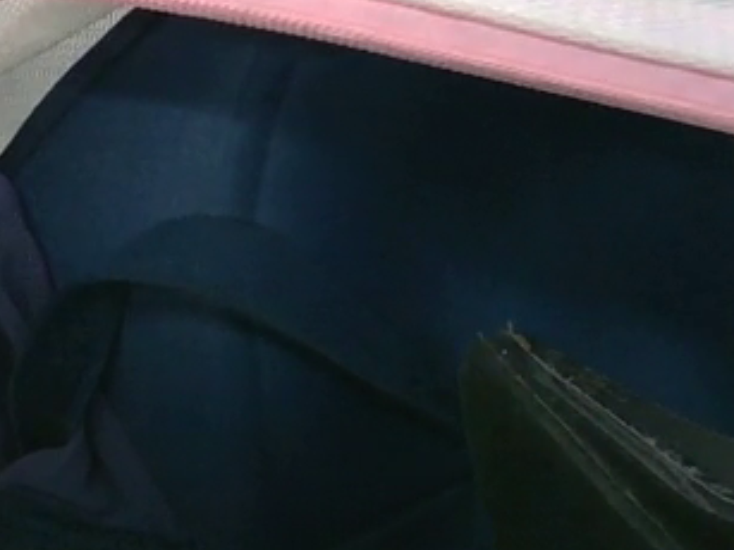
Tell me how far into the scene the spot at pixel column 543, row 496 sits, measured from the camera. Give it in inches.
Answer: About 4.8 inches.
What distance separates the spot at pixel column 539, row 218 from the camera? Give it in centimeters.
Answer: Close to 15.7 centimeters.
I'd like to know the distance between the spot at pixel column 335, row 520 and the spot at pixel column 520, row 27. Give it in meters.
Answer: Estimated: 0.079 meters.
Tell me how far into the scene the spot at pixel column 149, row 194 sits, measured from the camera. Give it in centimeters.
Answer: The spot at pixel column 149, row 194 sits about 14.9 centimeters away.
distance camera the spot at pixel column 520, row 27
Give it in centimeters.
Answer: Approximately 11.1 centimeters.
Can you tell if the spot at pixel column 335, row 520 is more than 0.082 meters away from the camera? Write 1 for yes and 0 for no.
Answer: 1
